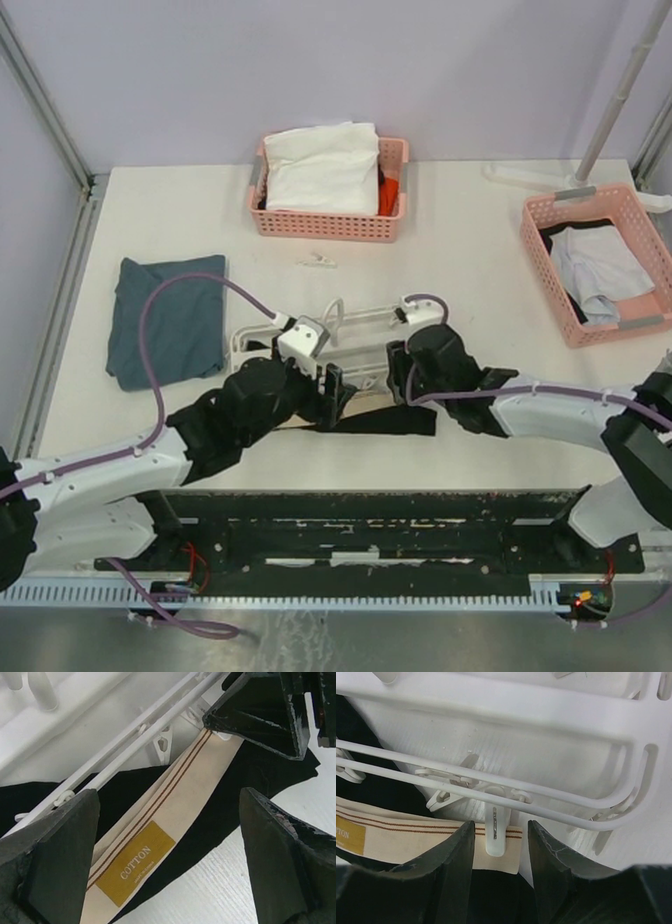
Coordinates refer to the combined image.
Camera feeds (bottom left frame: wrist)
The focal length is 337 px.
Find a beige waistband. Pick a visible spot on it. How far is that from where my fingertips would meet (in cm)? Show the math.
Where the fingertips would meet: at (168, 796), depth ≈ 14.9 cm
Beige waistband: at (180, 792), depth ≈ 24.5 cm
Ahead = object depth − fingertip depth = 24.5 − 14.9 = 9.6 cm
Right of the fingertips ≈ 0.7 cm
Down from the fingertips ≈ 0.9 cm
Straight-line distance = √(ahead² + right² + down²) = √(9.6² + 0.7² + 0.9²) = 9.7 cm
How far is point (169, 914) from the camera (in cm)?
24.1
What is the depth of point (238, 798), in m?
0.26
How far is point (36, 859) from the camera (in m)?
0.08
